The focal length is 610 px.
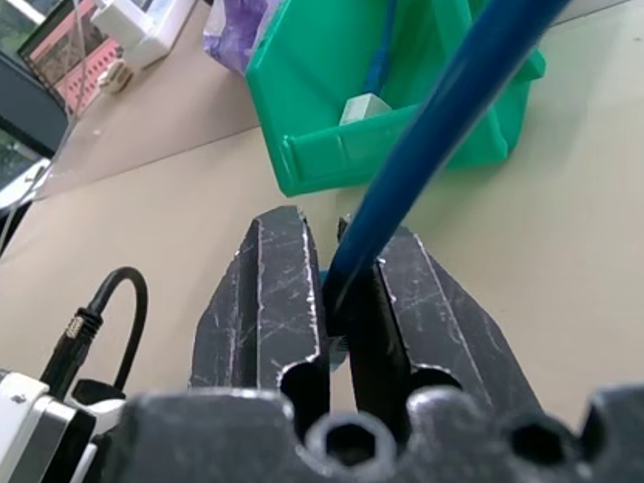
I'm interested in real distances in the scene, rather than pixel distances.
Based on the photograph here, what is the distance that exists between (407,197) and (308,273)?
0.64 inches

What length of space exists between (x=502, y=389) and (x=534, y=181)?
21.5 cm

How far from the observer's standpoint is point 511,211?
26.4cm

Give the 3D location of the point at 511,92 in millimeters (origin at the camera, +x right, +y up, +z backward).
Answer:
(82, 65, -267)

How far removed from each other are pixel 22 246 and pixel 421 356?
0.718 meters

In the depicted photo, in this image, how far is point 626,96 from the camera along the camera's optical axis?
0.254 metres

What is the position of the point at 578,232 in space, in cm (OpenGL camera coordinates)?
(9.7, 0.3, -23.7)

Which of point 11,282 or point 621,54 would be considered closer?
point 621,54

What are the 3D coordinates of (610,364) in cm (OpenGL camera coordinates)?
(9.3, -4.0, -20.4)

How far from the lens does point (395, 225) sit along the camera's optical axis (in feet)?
0.236

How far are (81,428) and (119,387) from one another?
11.8 centimetres

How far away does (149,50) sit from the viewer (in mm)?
655

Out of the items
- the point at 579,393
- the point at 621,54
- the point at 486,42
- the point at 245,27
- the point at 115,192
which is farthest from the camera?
the point at 115,192

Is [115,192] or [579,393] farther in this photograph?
[115,192]

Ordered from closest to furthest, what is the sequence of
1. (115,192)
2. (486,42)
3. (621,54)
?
(486,42), (621,54), (115,192)

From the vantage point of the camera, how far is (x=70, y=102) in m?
0.911

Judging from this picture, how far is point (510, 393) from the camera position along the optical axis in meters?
0.065

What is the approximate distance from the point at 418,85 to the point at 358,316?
0.882 ft

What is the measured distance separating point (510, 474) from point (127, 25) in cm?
66.8

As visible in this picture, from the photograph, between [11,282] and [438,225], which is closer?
[438,225]

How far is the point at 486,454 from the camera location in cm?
5.1

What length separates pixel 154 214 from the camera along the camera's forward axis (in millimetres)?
482

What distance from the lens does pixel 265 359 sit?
64 mm
